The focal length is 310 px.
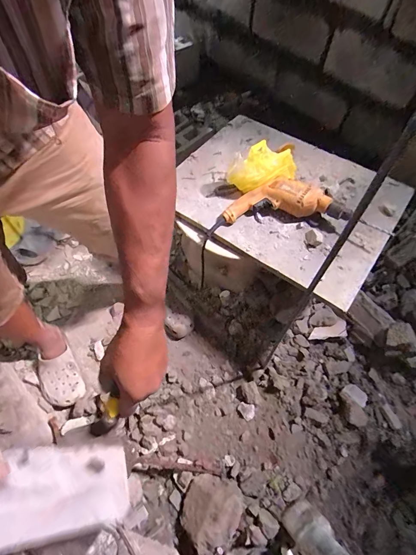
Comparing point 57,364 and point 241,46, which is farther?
point 241,46

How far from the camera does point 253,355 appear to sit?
99.8cm

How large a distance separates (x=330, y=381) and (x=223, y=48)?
1.707 m

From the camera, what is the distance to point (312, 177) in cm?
92.8

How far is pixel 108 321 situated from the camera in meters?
1.065

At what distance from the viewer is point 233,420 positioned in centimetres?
89.6

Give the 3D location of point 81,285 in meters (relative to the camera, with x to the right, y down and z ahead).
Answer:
(-0.472, 0.028, 1.148)

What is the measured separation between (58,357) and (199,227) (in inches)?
23.08

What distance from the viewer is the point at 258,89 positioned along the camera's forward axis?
1537 mm

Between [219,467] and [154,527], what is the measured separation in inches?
8.21

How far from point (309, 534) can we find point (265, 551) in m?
0.149

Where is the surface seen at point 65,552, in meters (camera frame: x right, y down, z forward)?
(-0.174, 0.336, 0.376)

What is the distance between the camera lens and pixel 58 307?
1.091 meters

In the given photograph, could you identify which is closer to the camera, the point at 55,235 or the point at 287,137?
the point at 287,137

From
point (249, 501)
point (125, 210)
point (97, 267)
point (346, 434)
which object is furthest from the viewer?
point (97, 267)

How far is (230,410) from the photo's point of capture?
91.6 cm

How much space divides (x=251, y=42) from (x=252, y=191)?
1.196 metres

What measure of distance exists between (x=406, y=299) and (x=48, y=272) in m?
1.263

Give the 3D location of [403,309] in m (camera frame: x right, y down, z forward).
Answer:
(0.642, 0.106, 1.012)

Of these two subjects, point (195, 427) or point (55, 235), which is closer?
point (195, 427)

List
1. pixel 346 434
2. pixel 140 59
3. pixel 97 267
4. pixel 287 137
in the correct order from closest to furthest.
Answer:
pixel 140 59 < pixel 346 434 < pixel 287 137 < pixel 97 267

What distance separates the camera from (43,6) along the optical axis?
0.652ft

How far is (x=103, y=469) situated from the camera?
39.9 cm
